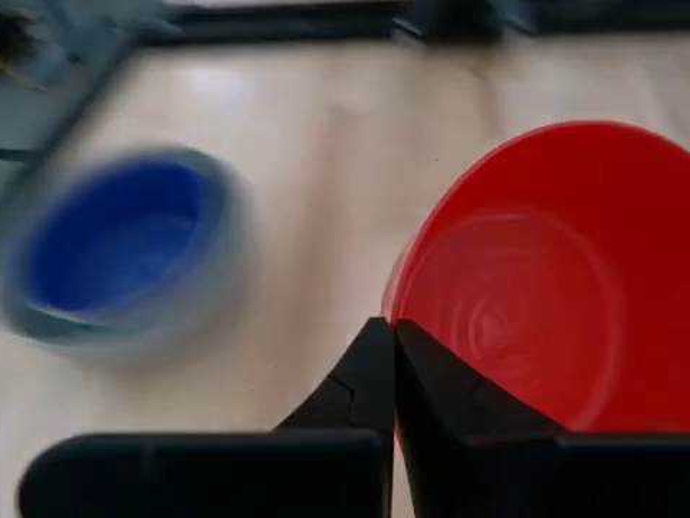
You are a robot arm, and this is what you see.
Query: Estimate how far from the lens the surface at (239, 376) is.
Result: around 28 centimeters
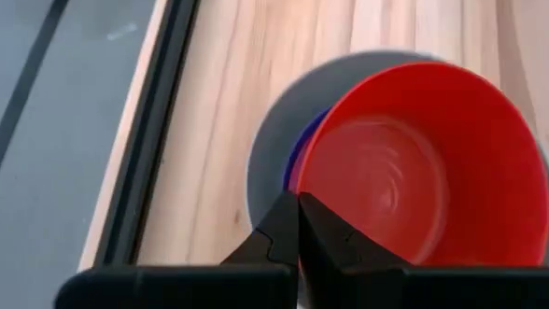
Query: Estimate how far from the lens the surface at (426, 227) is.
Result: around 16 centimeters
